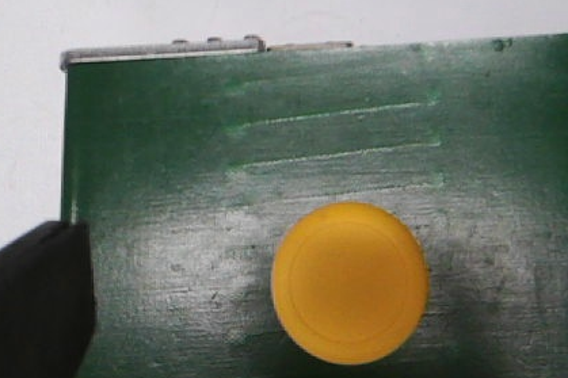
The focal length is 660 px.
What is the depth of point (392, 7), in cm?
31.4
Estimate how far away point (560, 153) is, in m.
0.233
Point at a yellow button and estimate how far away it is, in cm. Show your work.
Pixel: (349, 270)
Opposite edges: (349, 202), (349, 363)
Span in pixels = 363 - 202 = 161 px
True span ≈ 3.7 cm
Depth = focal length * true span / span in pixels = 660 * 3.7 / 161 = 15.2 cm
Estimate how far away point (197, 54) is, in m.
0.248
